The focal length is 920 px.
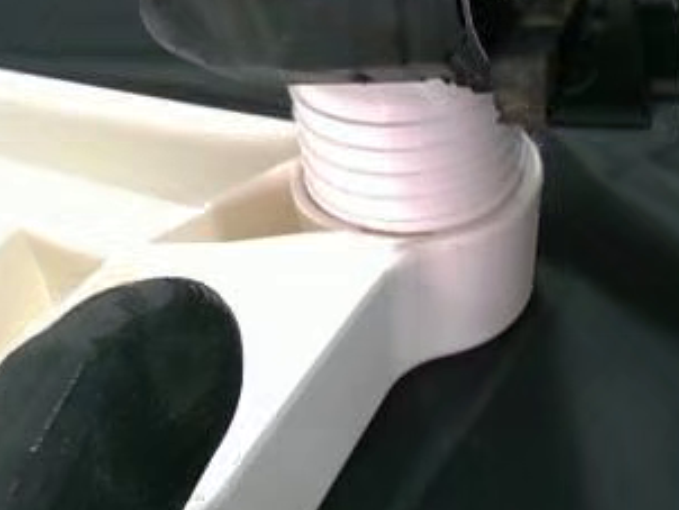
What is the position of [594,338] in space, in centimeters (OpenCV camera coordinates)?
(5.8, 1.9, 20.5)

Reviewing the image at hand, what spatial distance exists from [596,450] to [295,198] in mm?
83

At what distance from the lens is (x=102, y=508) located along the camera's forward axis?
6.9 cm

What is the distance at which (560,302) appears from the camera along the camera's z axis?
216mm

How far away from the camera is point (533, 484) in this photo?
0.18m

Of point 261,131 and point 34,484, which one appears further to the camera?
point 261,131

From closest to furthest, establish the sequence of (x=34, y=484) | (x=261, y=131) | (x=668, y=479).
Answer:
(x=34, y=484) → (x=668, y=479) → (x=261, y=131)

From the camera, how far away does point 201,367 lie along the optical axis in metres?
0.09

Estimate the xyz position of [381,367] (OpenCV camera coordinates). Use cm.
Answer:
(0.9, 2.3, 18.9)

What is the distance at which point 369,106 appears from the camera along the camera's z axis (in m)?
0.17

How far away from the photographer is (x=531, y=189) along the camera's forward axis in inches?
7.76

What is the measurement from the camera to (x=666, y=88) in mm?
136

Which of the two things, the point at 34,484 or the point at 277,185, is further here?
the point at 277,185

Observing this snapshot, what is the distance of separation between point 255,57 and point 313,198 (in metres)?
0.05

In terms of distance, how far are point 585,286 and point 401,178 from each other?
0.07 metres

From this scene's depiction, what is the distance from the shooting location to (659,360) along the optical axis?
0.20 metres

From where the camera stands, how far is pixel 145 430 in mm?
78

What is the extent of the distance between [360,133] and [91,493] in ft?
0.37

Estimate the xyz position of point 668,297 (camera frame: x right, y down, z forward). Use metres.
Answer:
(0.078, 0.010, 0.212)

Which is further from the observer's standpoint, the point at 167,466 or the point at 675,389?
the point at 675,389

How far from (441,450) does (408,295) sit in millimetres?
33

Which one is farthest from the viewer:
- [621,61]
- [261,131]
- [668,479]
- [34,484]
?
[261,131]

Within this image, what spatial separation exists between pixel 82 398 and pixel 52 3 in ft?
1.10
